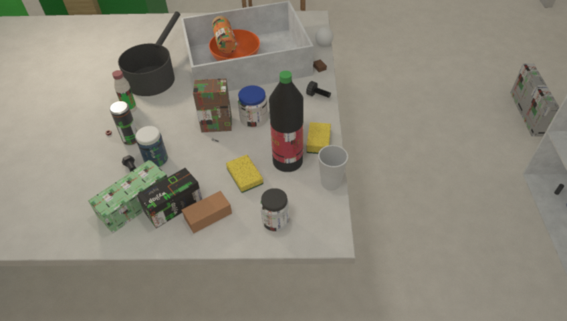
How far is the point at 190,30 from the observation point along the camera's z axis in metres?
1.674

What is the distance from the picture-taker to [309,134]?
135.6 centimetres

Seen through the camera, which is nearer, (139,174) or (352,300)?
(139,174)

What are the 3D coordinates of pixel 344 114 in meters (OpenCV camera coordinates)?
(0.351, -0.266, 2.646)

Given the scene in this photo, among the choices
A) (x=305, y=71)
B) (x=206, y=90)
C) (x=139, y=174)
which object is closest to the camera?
(x=139, y=174)

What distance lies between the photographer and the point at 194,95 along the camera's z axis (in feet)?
4.300

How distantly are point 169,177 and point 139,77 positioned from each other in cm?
45.0

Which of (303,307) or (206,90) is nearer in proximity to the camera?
(206,90)

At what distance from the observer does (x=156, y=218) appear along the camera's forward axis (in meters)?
1.167

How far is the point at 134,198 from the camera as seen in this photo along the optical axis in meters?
1.174

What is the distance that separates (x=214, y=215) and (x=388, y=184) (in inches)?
51.98

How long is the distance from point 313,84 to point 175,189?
0.582m

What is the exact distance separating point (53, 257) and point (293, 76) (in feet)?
2.984

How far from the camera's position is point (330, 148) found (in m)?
1.223

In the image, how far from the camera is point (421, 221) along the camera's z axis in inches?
84.58

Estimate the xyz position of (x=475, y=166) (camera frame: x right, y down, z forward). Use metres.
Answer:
(0.981, 0.029, 2.363)

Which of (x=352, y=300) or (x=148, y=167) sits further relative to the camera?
(x=352, y=300)

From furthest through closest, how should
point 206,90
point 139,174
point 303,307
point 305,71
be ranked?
point 303,307 > point 305,71 > point 206,90 > point 139,174

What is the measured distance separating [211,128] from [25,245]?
0.586 m

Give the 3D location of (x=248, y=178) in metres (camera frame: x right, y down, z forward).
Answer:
(-0.096, 0.050, 1.260)

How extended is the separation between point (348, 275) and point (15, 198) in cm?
129.6

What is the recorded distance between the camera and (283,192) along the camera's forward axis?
3.712ft

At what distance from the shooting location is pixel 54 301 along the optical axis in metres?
1.927
